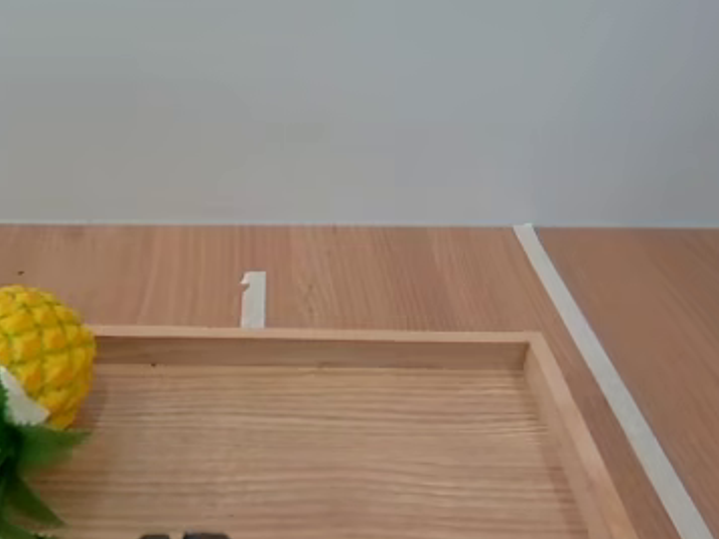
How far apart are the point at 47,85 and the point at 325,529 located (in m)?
0.304

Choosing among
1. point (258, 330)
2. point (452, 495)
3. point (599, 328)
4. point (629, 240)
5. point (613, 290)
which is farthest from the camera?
point (629, 240)

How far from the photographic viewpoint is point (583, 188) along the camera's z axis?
0.494m

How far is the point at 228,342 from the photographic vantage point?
338 mm

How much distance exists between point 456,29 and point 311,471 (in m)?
0.263

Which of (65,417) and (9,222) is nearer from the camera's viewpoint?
(65,417)

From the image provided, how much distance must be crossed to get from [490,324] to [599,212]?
14.3cm

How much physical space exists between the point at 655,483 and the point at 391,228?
0.231 metres

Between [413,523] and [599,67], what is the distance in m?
0.295

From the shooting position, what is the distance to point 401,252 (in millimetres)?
465

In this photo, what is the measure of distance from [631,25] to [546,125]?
0.065 meters

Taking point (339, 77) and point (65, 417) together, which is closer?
point (65, 417)

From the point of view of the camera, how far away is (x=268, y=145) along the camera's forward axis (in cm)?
46.3

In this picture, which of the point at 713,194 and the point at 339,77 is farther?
the point at 713,194

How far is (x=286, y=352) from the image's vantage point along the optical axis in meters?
0.342

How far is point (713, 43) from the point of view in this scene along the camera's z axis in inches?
18.06

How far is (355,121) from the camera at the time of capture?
0.460m

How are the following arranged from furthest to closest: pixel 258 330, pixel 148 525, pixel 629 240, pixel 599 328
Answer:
pixel 629 240
pixel 599 328
pixel 258 330
pixel 148 525

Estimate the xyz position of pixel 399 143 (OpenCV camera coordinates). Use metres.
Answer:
(0.022, -0.072, 0.470)

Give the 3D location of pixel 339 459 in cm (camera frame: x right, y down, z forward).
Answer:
(-0.8, 7.4, 29.7)

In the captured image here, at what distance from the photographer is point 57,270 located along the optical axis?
1.389 ft

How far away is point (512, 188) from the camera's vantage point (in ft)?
1.605

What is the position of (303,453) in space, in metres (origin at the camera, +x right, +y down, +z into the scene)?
(-0.022, 0.072, 0.299)
